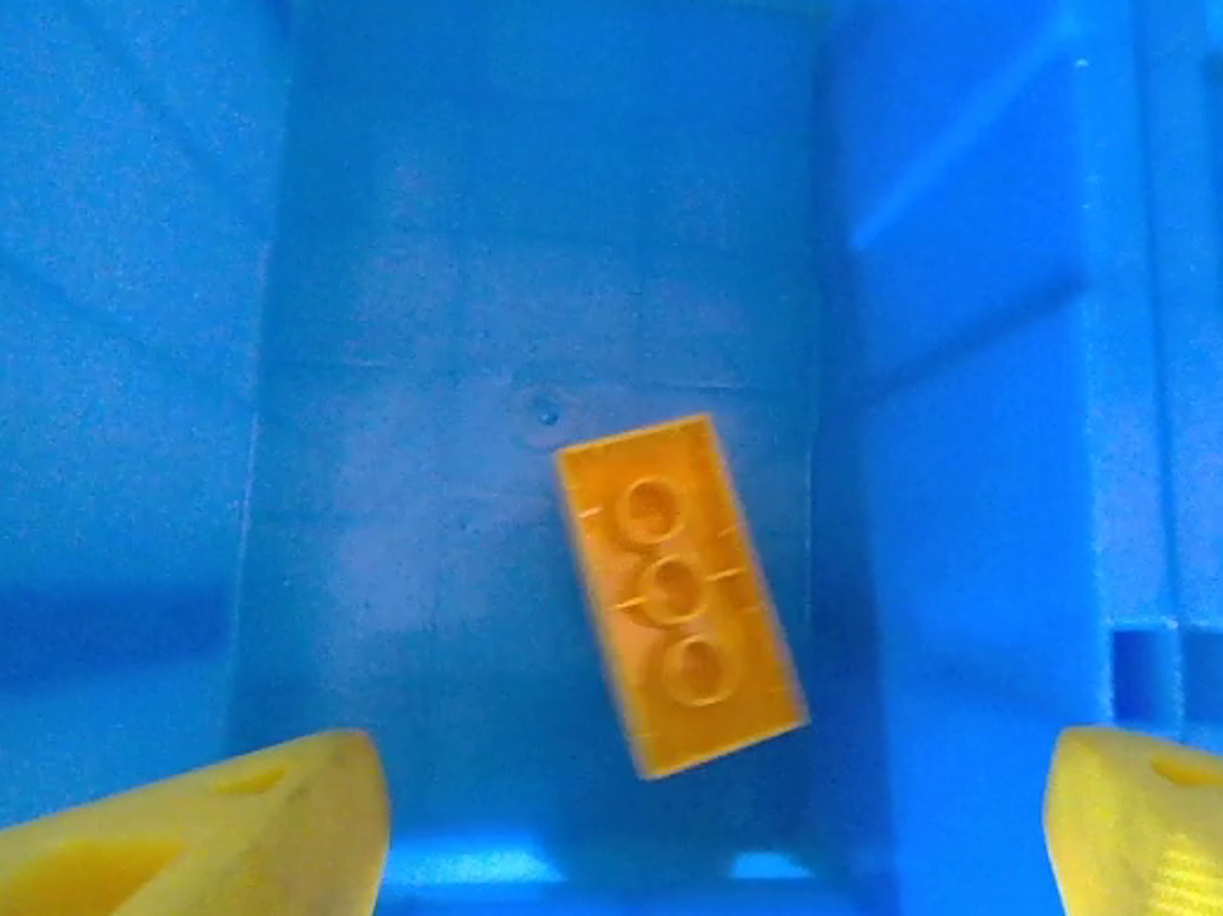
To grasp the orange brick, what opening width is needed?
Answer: 1.4 in
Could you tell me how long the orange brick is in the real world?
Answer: 2.6 in
